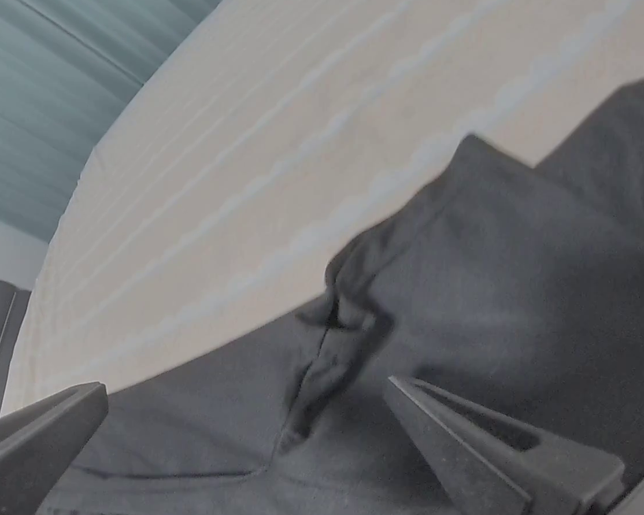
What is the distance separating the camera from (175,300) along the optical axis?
22.9 cm

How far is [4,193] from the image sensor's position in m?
1.243

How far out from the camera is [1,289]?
4.300 ft

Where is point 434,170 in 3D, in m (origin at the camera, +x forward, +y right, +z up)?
(0.154, 0.060, 0.043)

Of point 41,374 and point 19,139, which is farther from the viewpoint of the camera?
point 19,139

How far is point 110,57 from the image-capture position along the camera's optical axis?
0.997 m

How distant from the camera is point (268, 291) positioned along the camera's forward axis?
7.12 inches

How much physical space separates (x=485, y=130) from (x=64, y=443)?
8.31 inches

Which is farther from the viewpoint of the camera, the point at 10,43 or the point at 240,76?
the point at 10,43

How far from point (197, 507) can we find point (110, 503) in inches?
4.14

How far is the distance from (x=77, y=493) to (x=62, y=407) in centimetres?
25.8

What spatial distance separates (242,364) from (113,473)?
15.8 centimetres

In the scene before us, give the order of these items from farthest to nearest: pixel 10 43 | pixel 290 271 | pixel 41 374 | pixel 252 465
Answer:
pixel 10 43, pixel 41 374, pixel 290 271, pixel 252 465

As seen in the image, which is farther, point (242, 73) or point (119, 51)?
point (119, 51)

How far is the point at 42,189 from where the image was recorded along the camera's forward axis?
1.372m

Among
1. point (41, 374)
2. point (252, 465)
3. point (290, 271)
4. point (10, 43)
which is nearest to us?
point (252, 465)

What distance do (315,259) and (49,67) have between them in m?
1.735

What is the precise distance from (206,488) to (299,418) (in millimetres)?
71

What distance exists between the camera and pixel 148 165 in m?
0.420

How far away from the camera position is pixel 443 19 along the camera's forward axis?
18.9cm

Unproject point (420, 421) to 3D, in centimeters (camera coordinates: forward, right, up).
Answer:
(8.1, 3.0, -4.5)

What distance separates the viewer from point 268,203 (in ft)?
0.703

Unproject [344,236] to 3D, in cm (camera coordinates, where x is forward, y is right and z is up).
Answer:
(16.8, 1.3, 1.1)
